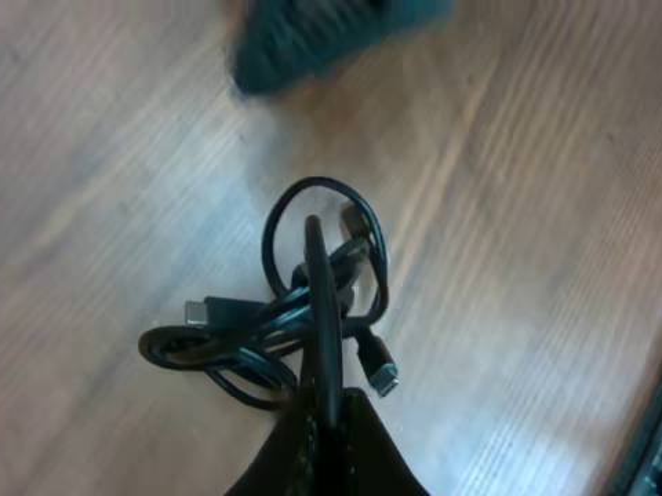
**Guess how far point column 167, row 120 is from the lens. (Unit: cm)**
26.7

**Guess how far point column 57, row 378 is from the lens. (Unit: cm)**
24.1

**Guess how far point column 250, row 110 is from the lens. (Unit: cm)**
27.5

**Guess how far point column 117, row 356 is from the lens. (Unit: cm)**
24.7

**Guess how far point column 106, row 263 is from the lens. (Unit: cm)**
25.2

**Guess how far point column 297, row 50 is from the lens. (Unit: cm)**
17.0

